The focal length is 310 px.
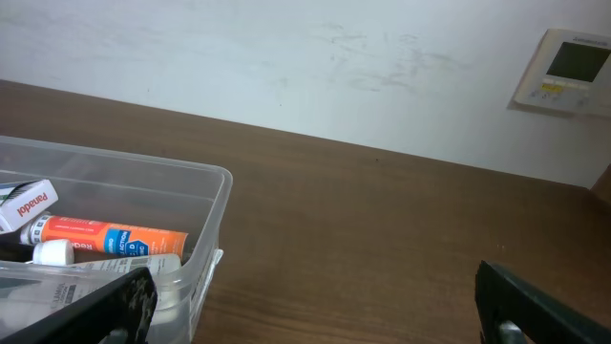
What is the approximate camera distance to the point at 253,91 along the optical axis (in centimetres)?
59.1

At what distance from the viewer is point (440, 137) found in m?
0.595

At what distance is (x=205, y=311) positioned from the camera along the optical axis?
26.6cm

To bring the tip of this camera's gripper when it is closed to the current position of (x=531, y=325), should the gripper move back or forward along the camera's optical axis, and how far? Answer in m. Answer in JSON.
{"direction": "back", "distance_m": 0.027}

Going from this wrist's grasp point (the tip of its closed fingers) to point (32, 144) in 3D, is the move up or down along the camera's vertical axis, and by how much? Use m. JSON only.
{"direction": "up", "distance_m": 0.058}

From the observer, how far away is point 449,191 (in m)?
0.518

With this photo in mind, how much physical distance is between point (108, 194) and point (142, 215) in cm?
3.6

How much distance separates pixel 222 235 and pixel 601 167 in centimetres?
71.3

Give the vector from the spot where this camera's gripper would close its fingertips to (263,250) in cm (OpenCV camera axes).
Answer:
(-4.3, 5.2, 24.2)

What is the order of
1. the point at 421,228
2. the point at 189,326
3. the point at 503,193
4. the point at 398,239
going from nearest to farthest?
the point at 189,326 → the point at 398,239 → the point at 421,228 → the point at 503,193

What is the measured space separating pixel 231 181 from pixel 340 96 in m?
0.367

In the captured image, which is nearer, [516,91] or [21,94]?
[516,91]

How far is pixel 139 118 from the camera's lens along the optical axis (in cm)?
57.5

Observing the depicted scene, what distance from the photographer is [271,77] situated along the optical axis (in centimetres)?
57.5

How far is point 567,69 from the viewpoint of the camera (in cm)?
50.7

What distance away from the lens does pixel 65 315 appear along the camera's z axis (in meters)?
0.063

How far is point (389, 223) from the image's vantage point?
0.415m

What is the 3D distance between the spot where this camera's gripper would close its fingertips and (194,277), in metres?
0.114

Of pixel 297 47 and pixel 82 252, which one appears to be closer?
pixel 82 252

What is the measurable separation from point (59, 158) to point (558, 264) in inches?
22.59

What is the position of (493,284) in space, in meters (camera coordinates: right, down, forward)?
(0.049, 0.029, 0.080)

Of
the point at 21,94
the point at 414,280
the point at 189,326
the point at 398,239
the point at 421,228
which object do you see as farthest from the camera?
the point at 21,94

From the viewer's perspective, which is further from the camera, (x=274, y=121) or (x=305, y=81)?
(x=274, y=121)

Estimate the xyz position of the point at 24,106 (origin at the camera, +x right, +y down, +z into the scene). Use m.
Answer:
(-0.494, -0.114, 0.544)

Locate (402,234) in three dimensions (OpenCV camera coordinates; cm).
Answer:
(12.9, 8.2, 40.0)

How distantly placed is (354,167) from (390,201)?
0.323 feet

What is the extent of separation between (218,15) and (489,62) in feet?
1.542
